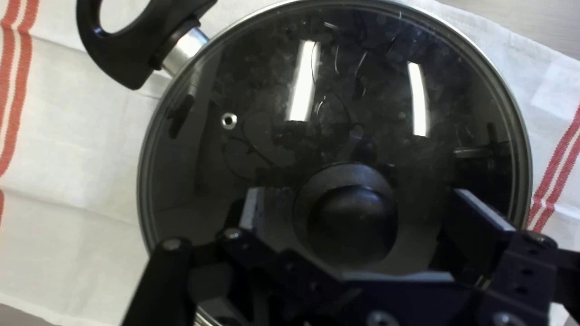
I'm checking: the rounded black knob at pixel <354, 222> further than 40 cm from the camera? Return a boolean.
False
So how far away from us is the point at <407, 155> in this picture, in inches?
7.9
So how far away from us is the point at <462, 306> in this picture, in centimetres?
8.7
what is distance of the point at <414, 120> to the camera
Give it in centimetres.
19.8
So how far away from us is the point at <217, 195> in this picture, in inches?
8.3
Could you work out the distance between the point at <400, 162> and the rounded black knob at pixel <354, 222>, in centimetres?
5.5
